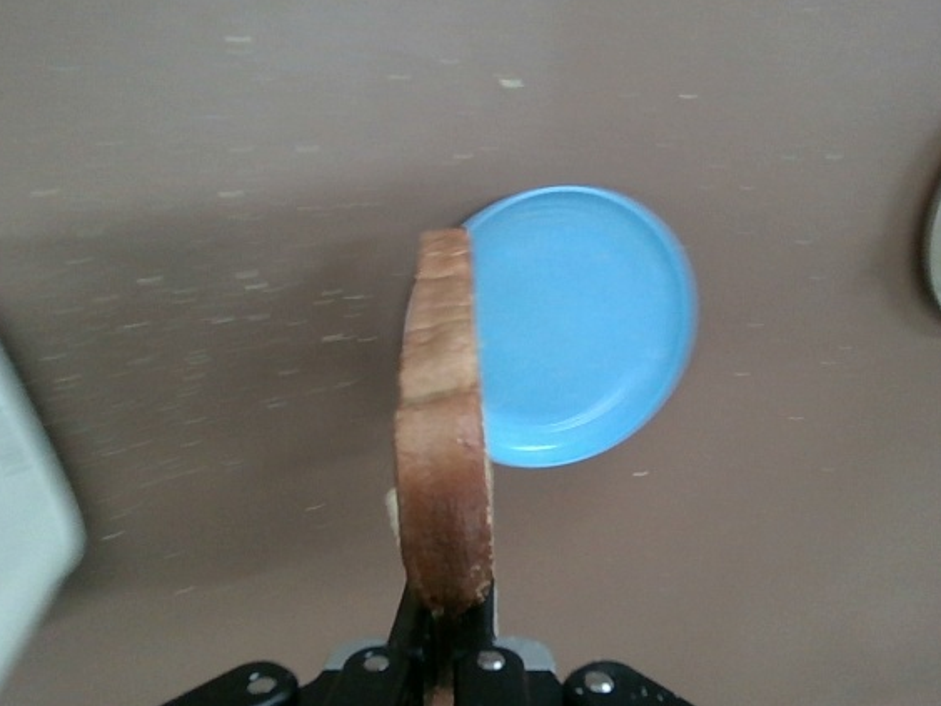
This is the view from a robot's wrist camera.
**Question:** The plate at pixel (586, 282) is how far from the camera in inches? Just the number.
**Answer:** 18

**Question:** Checking: how far is the bread slice at pixel (441, 451) from my camera right now in inches? Just the number.
**Answer:** 5

**Question:** Check whether the width of the bread slice at pixel (441, 451) is under 1.2 in. (Y/N)
**Answer:** Y.

